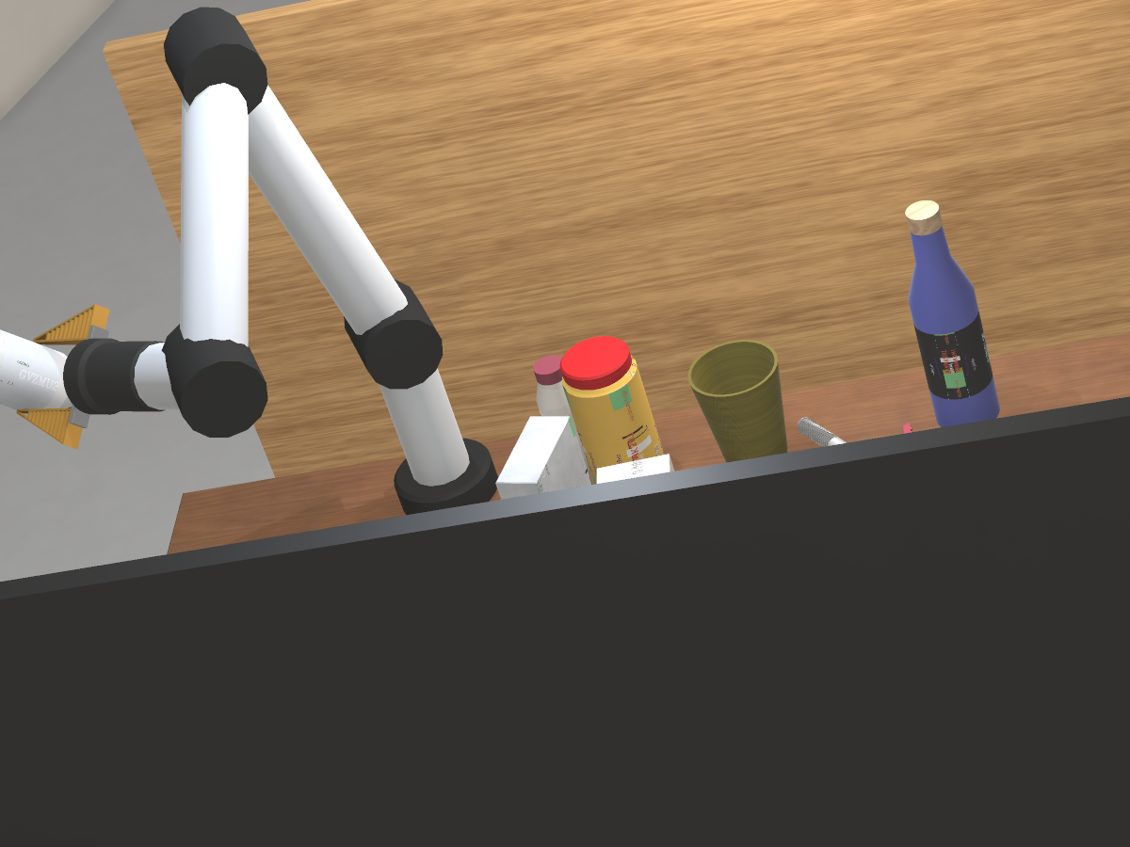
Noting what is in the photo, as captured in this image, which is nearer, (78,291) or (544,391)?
(544,391)

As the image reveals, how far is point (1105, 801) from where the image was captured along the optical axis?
6.978ft

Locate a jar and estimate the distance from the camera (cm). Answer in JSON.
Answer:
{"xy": [608, 403], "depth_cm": 273.2}

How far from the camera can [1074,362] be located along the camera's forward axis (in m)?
2.79

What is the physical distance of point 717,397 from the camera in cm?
272.0

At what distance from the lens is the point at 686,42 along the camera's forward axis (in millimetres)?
2965

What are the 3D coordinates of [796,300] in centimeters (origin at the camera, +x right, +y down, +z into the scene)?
(24.4, -13.0, 314.8)

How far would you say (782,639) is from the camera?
6.735 feet

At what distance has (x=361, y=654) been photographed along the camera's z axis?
6.846 feet

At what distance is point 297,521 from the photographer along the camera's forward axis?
2.91m

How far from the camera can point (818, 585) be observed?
6.631 ft

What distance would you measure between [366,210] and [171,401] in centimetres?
65.2

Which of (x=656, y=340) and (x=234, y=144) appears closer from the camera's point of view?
(x=234, y=144)

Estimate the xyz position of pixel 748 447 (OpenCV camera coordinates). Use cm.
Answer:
(16.9, 2.2, 276.1)

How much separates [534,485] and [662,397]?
701 millimetres

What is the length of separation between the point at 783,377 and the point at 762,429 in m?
0.47

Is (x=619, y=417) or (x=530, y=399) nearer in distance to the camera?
(x=619, y=417)

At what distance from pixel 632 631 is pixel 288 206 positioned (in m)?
0.73
